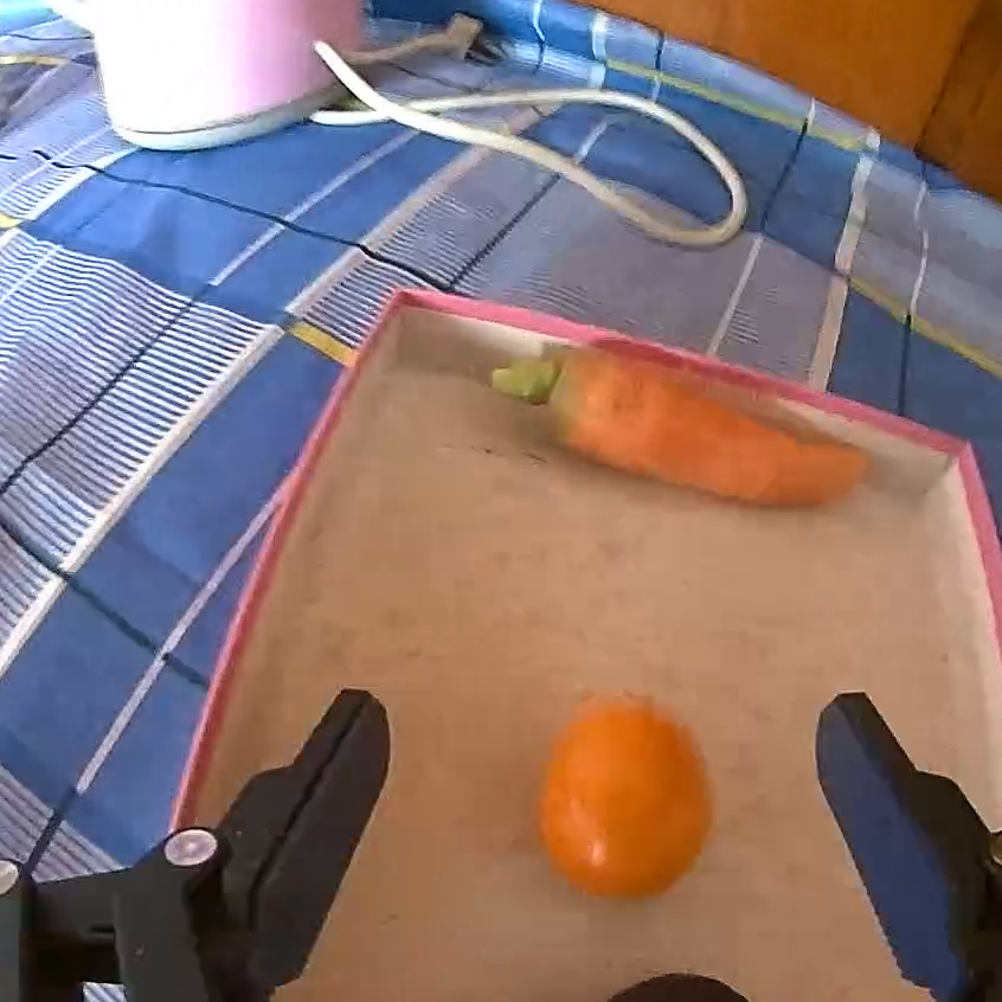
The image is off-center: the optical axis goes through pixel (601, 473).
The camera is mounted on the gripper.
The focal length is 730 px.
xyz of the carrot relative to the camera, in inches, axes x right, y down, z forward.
0.3, -0.9, 7.5
